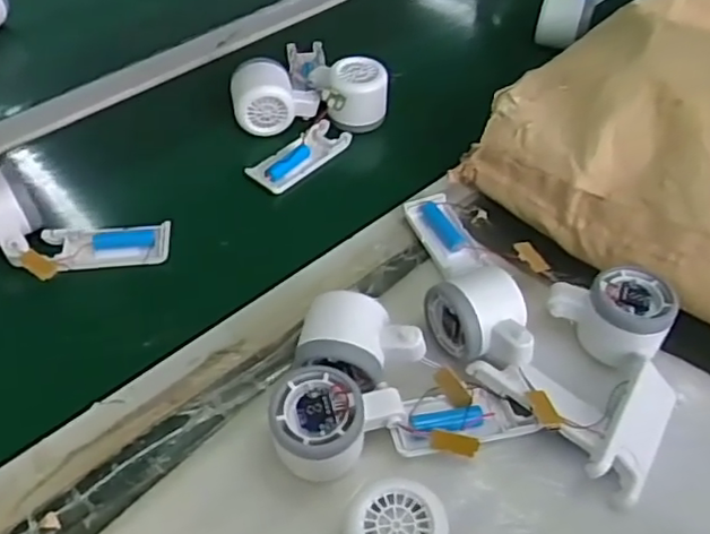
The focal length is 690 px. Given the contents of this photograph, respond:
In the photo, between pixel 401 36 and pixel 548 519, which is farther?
pixel 401 36

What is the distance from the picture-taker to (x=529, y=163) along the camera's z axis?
563 millimetres

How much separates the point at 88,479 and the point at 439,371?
0.238 meters

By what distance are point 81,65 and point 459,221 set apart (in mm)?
501

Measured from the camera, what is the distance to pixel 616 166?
0.537 metres

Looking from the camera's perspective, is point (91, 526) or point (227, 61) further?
point (227, 61)

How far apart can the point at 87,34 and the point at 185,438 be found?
58.0 centimetres

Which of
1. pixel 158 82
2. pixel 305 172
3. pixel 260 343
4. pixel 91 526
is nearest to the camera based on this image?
pixel 91 526

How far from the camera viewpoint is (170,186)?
669 millimetres

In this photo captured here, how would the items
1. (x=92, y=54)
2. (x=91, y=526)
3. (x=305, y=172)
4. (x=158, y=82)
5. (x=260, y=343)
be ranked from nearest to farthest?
(x=91, y=526) < (x=260, y=343) < (x=305, y=172) < (x=158, y=82) < (x=92, y=54)

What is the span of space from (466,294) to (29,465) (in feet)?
1.009

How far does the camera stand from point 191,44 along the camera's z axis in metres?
0.767

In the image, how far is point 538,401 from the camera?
448 millimetres

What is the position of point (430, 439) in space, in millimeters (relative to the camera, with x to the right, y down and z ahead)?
(47, 109, 437)

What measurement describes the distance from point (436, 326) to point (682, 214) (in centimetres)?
19.6

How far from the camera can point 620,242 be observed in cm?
52.7

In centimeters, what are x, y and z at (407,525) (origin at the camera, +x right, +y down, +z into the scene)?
(2.9, 14.1, 37.8)

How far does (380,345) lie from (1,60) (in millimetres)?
603

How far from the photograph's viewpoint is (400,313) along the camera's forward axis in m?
0.540

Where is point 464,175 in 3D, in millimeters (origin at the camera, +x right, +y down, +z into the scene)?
(95, -80, 604)

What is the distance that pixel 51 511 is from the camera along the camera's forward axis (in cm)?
43.0

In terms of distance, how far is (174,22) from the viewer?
2.837 feet

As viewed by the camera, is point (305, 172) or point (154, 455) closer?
point (154, 455)
